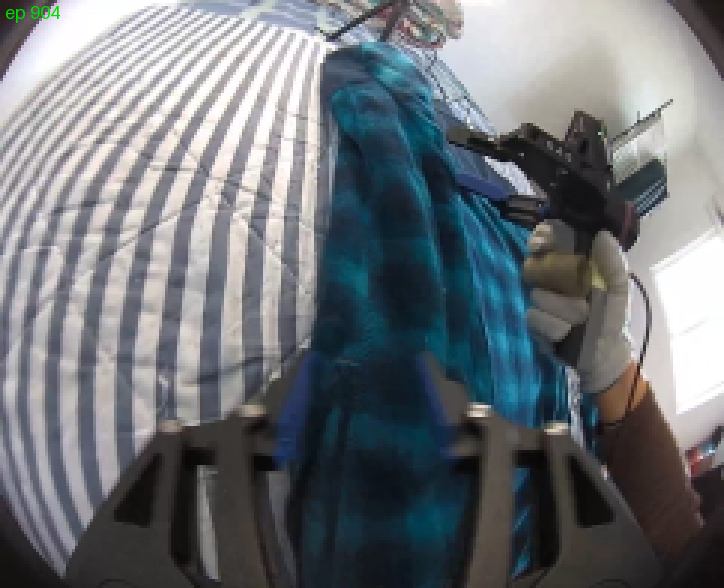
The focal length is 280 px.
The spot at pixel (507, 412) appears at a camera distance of 20.2 cm.
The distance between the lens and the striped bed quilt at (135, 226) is 10.8 cm.
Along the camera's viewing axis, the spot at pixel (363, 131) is 18.7 cm out.
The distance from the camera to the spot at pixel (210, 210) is 13.8 cm.
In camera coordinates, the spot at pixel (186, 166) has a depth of 13.5 cm.
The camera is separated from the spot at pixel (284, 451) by 6.4 cm.
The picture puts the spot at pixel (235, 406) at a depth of 11.2 cm.
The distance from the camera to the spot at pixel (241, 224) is 14.7 cm.
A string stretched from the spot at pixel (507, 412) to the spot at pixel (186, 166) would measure 30.7 cm.
